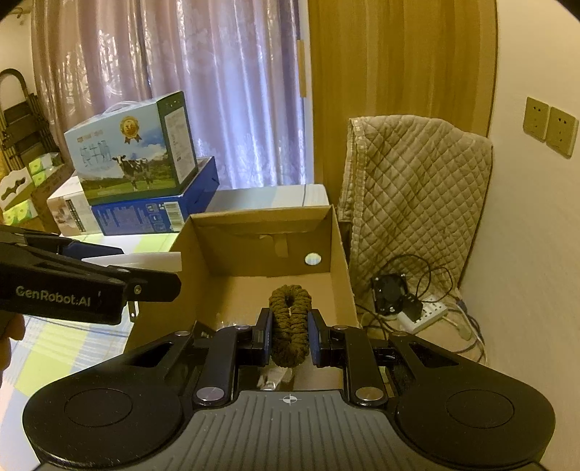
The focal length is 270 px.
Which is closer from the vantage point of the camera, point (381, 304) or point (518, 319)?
point (518, 319)

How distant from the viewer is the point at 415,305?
712 mm

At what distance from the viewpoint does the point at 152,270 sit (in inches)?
5.63

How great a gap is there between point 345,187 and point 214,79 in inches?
43.08

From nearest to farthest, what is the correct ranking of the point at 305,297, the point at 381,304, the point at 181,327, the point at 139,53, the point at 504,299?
the point at 305,297
the point at 181,327
the point at 504,299
the point at 381,304
the point at 139,53

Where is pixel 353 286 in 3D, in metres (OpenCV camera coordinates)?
(0.192, 0.102, 0.783)

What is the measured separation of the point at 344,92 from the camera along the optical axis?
54.3 cm

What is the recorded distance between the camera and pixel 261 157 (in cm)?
147.1

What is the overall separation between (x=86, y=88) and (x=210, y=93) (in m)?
0.874

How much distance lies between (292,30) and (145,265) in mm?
1379

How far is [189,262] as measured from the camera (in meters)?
0.379

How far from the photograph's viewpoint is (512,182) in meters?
0.497

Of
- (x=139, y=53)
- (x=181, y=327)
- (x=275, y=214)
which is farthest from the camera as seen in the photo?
(x=139, y=53)

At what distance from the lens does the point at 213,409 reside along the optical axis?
0.052 metres

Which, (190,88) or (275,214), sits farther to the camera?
(190,88)

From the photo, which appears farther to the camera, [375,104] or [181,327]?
[375,104]

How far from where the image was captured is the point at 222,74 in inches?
47.16

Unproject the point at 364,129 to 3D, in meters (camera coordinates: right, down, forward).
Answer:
(0.168, -0.271, 0.547)

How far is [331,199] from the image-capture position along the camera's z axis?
721 millimetres

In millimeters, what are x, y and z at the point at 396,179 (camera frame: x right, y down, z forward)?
(262, -173, 608)

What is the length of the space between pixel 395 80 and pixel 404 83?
0.080 ft

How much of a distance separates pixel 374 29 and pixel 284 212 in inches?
19.23

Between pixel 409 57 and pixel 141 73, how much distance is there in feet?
4.513
